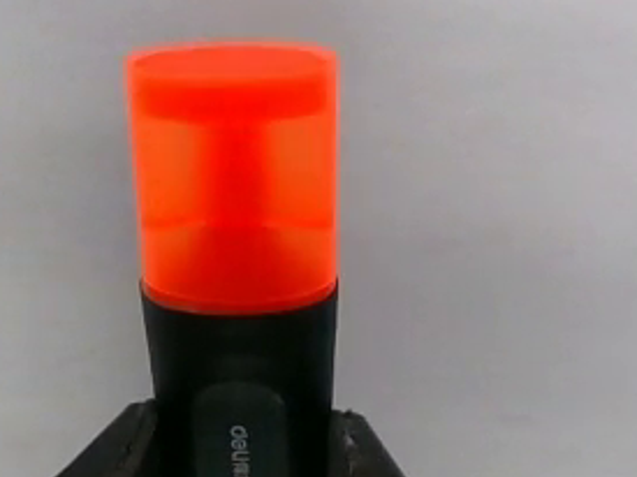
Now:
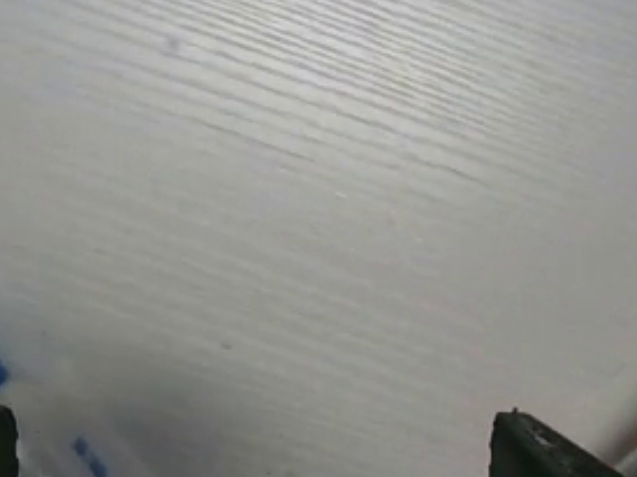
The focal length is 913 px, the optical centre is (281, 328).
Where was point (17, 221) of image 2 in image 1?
out of view
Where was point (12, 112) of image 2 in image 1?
out of view
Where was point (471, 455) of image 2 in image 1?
out of view
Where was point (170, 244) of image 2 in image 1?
out of view
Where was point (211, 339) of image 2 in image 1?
out of view
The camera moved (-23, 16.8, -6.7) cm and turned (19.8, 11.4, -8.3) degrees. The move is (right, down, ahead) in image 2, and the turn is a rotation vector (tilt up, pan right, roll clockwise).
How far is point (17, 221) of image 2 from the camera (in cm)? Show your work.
Match in image 1: out of view, so can't triangulate
Depth ≈ 24.1 cm
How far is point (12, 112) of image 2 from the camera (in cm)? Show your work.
Match in image 1: out of view, so can't triangulate
Depth ≈ 23.7 cm
